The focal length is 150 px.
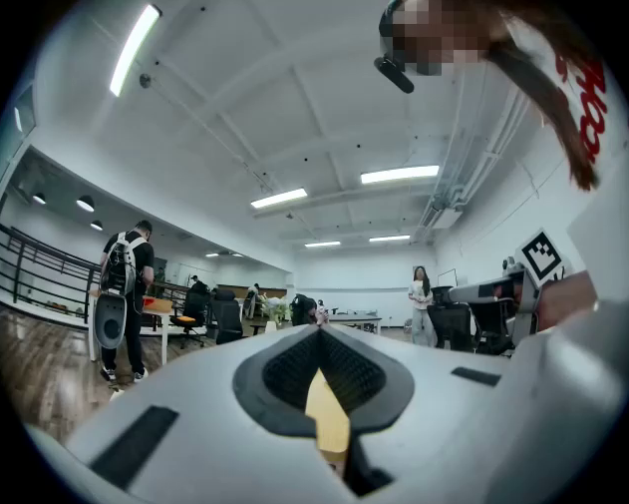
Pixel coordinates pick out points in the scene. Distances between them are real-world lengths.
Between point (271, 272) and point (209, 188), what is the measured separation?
12.197 feet

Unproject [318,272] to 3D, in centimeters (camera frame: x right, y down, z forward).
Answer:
(15.0, 79.5, 564.8)

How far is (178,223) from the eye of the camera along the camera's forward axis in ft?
7.527

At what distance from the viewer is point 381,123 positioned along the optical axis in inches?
73.48

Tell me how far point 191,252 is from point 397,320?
7388 millimetres

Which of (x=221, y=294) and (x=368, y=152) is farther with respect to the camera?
(x=368, y=152)

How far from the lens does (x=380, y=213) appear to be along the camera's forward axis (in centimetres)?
384.7

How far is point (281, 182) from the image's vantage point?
3.181 m

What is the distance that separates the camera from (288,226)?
15.734ft

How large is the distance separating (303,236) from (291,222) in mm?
738

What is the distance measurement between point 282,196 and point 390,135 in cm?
211.0

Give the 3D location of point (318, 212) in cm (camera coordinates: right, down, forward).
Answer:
(10.8, -109.9, 405.5)

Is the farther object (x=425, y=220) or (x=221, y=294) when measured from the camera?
(x=425, y=220)

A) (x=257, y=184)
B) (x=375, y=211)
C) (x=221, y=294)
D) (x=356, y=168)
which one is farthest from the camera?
(x=375, y=211)

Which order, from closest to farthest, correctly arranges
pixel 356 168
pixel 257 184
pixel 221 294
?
pixel 221 294, pixel 356 168, pixel 257 184

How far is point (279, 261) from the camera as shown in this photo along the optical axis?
17.461 feet

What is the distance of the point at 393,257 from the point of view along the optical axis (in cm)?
500.2

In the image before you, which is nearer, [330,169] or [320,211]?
[330,169]

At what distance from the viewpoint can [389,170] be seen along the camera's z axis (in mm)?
1815

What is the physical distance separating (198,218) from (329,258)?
4.335m

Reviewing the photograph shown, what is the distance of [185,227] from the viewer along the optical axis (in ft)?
7.993

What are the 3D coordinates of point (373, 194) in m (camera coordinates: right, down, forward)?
(1.279, -1.265, 3.042)

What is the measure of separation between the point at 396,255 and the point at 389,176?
3.798 m
